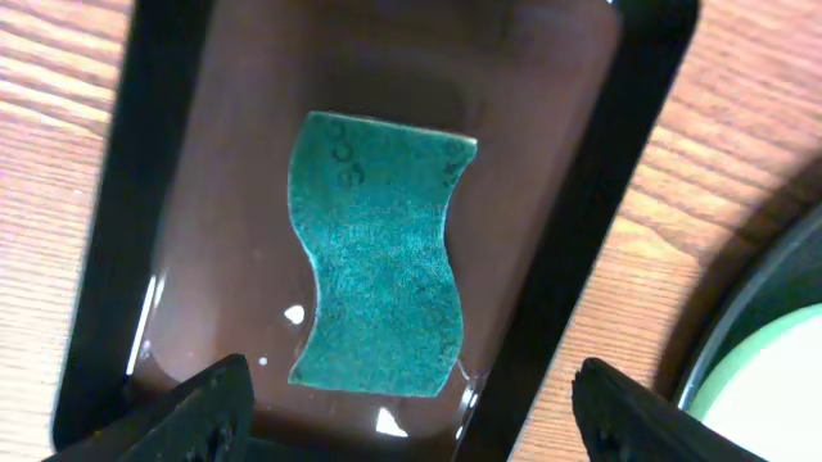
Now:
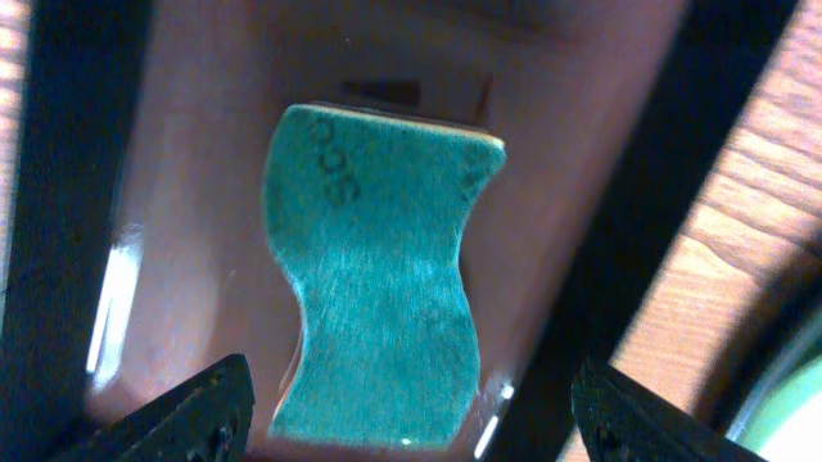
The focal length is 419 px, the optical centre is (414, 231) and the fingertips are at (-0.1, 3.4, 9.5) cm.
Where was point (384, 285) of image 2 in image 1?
[382, 255]
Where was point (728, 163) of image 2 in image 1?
[664, 161]
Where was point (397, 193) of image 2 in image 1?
[392, 179]
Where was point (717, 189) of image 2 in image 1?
[657, 182]
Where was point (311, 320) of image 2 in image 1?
[323, 285]
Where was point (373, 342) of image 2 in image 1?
[374, 304]
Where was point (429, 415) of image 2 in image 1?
[421, 371]
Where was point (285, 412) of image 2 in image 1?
[302, 366]
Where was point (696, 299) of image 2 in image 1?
[649, 279]
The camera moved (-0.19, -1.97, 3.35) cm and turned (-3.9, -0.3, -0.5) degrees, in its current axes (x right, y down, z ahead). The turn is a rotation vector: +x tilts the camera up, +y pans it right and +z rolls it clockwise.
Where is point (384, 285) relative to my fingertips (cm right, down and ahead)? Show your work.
Match in image 1: (382, 255)
Lens distortion: small
With the camera's turn undone = (382, 255) rotated by (3.9, 0.3, 0.5) degrees = (384, 226)
Disparity in y = 226 - 285 = -59 px
Pixels from centre = 226 - 231 = -5 px
Depth = (focal length * move down - pixels from centre * move ahead) / disparity = (419 * (-1.97) - (-5) * 3.35) / (-59) = (-825.43 - (-16.75)) / (-59) = -808.68 / (-59) = 13.7 cm
Right of the camera = (x - centre x) * depth / focal length = (384 - 414) * 13.7 / 419 = -1.0 cm
Down from the camera = (y - centre y) * depth / focal length = (285 - 231) * 13.7 / 419 = 1.8 cm
From the fingertips = (right, down, depth) - fingertips = (-1.0, 1.8, 13.7) - (-0.1, 3.4, 9.5) = (-0.9, -1.6, 4.2) cm
Would the fingertips close on that exact spot? no
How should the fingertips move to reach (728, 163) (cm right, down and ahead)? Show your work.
Match in image 1: (664, 161)
Lens distortion: small
With the camera's turn undone = (664, 161) rotated by (3.9, 0.3, 0.5) degrees = (671, 133)
Disparity in x = 671 - 728 = -57 px
Pixels from centre = 671 - 414 = 257 px
Depth = (focal length * move right - pixels from centre * move ahead) / disparity = (419 * (-0.19) - 257 * 3.35) / (-57) = (-79.61 - 860.95) / (-57) = -940.56 / (-57) = 16.5 cm
Right of the camera ≈ 12.6 cm
Down from the camera ≈ -2.7 cm
From the fingertips = (right, down, depth) - fingertips = (12.6, -2.7, 16.5) - (-0.1, 3.4, 9.5) = (12.7, -6.1, 7.0) cm
Would the fingertips close on that exact spot? no
